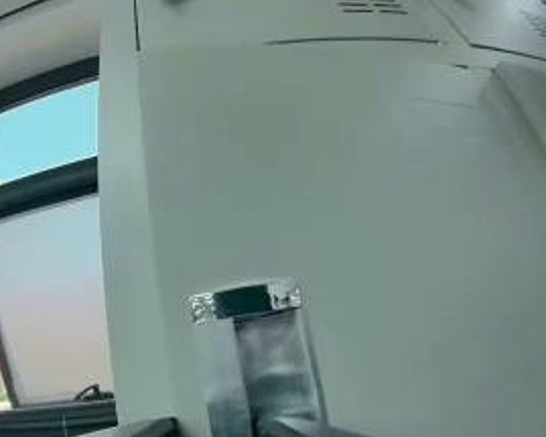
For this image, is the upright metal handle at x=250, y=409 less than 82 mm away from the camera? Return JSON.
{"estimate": false}
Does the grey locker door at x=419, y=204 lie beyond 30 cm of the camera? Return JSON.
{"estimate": false}
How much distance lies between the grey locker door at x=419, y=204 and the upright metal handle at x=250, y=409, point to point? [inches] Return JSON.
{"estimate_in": 5.1}
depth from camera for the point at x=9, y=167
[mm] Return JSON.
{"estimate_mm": 1080}
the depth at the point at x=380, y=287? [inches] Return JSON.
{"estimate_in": 5.5}
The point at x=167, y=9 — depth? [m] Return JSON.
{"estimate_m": 0.242}
